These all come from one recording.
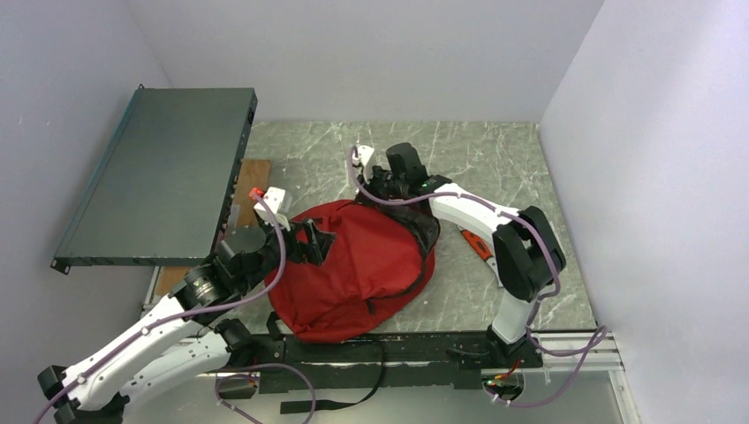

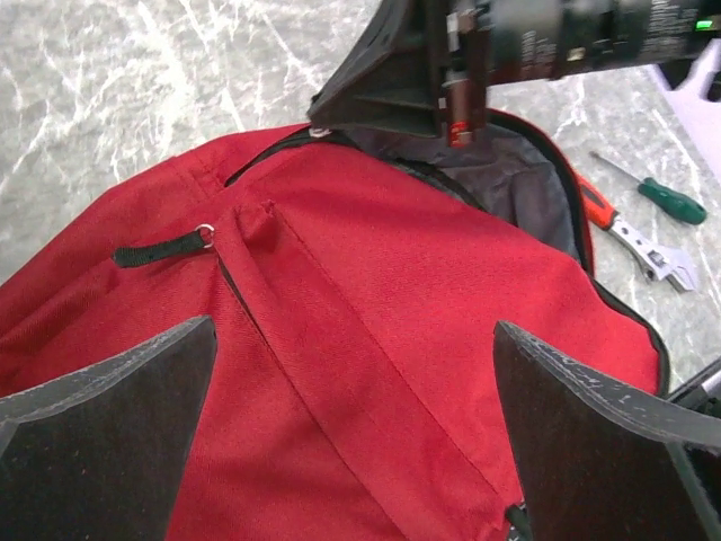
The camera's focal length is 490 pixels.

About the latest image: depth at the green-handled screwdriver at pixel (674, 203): 0.571 m
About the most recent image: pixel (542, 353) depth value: 0.111 m
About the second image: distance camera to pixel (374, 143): 0.364 m
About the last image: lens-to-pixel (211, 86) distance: 0.439 m
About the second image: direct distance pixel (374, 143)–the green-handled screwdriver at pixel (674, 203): 0.421 m
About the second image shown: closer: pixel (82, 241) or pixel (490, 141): pixel (82, 241)
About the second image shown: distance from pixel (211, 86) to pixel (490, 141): 0.251 m
